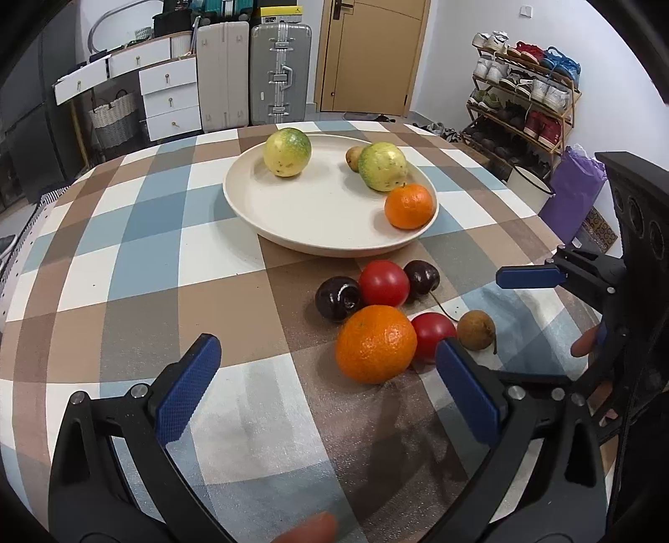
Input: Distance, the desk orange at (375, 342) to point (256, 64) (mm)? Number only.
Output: 1530
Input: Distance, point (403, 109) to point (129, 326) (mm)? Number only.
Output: 2544
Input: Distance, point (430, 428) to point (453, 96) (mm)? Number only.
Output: 2198
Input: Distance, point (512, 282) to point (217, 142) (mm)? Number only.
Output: 392
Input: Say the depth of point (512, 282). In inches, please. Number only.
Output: 6.5
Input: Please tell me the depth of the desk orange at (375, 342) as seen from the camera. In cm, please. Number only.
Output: 11.1
